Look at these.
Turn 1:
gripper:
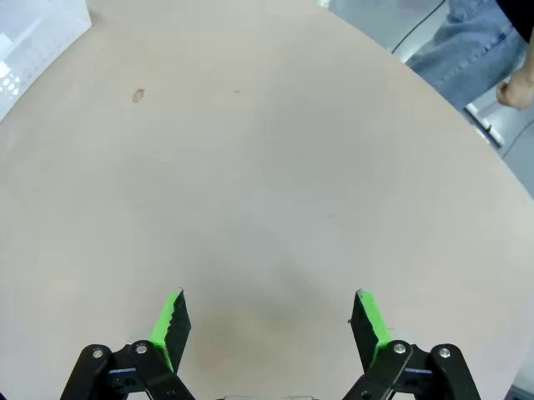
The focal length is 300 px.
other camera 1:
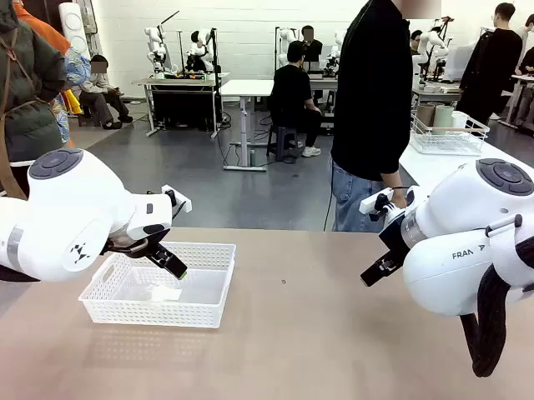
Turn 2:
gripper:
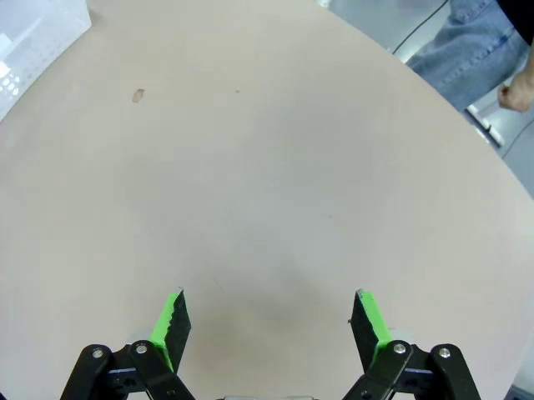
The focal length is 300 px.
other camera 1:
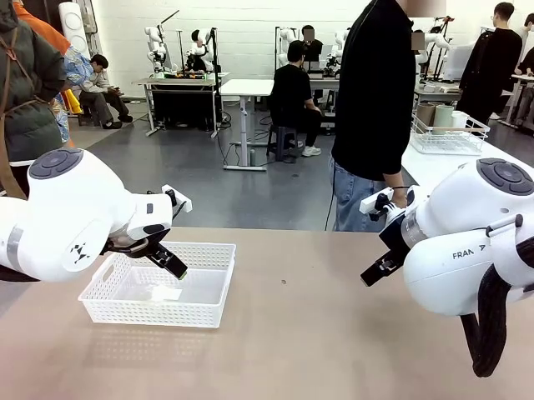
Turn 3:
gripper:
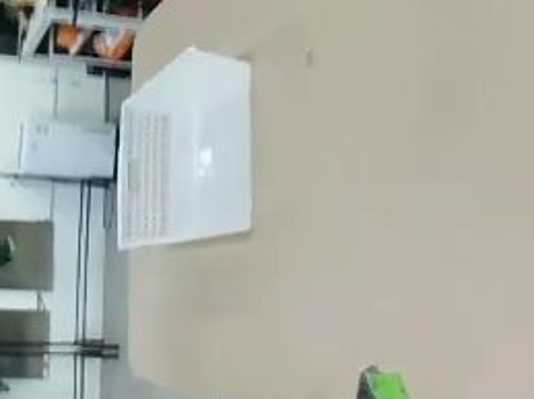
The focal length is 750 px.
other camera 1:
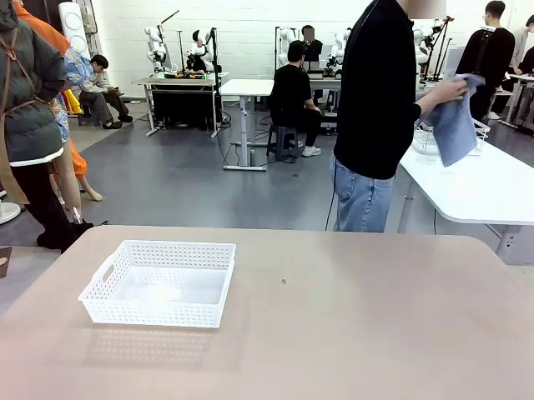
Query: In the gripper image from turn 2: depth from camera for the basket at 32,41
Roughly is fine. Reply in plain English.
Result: The basket at 32,41 has a depth from the camera of 198 millimetres.
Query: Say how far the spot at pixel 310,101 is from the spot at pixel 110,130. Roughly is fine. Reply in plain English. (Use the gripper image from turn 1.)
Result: Measured in 3D, the distance from the spot at pixel 310,101 to the spot at pixel 110,130 is 196 millimetres.
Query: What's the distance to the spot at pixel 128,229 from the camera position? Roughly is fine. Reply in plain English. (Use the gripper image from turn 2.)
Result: From the lens, the spot at pixel 128,229 is about 240 millimetres away.
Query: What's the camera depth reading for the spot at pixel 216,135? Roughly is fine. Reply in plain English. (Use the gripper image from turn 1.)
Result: The camera depth at the spot at pixel 216,135 is 266 millimetres.
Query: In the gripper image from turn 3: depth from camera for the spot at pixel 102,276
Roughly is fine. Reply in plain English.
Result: The spot at pixel 102,276 has a depth from the camera of 4190 millimetres.
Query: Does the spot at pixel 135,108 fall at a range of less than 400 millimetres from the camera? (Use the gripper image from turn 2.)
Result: yes
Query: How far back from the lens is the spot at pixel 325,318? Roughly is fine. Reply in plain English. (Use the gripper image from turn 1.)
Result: Seen from the camera, the spot at pixel 325,318 lies at a depth of 253 millimetres.
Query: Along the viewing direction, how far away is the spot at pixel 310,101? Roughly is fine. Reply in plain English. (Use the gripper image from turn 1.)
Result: The distance between the lens and the spot at pixel 310,101 is 287 millimetres.
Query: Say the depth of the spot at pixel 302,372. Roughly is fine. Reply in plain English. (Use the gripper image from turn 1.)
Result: The spot at pixel 302,372 has a depth from the camera of 242 millimetres.
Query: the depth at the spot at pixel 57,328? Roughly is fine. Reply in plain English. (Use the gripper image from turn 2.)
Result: Along the camera's viewing axis, the spot at pixel 57,328 is 213 millimetres out.
